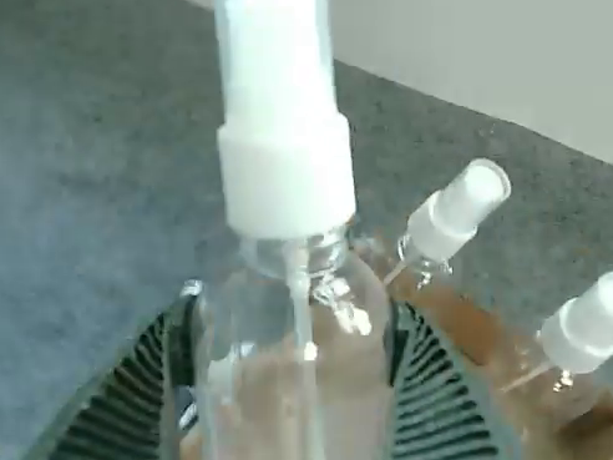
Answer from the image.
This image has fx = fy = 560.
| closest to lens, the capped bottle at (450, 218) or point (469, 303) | the capped bottle at (450, 218) |
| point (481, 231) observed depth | 0.363 metres |
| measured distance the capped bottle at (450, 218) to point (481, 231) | 0.169 metres |
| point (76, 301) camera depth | 0.323 metres |
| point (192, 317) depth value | 0.110 metres |
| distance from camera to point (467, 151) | 0.403 metres |
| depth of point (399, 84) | 0.442 metres |
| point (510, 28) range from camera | 0.369 metres |
